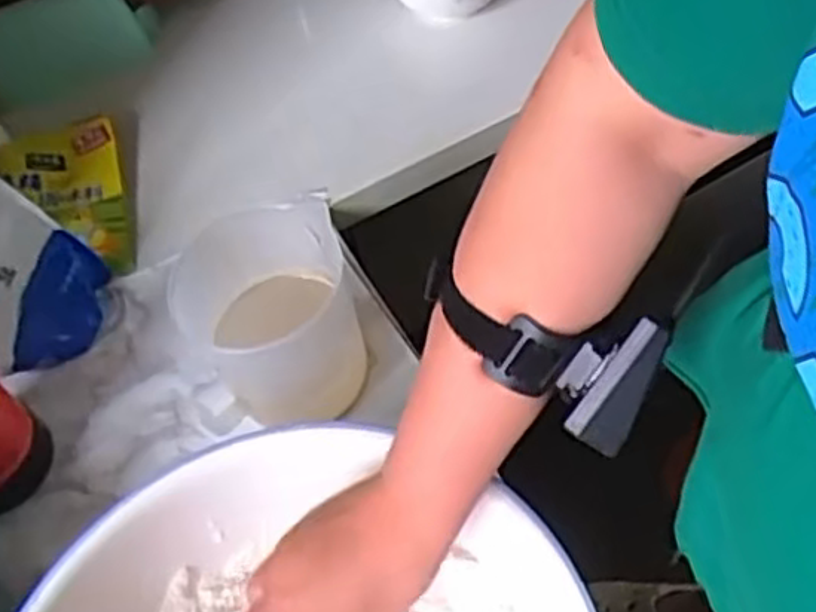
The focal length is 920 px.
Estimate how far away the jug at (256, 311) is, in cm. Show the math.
Edge pixels: (241, 210), (295, 425)
Real size ≈ 15.6 cm
Size in pixels = √((295 − 241)² + (425 − 210)²) = 222 px
Distance from the camera = focal length × real size / size in pixels = 920 × 15.6 / 222 = 64.6 cm
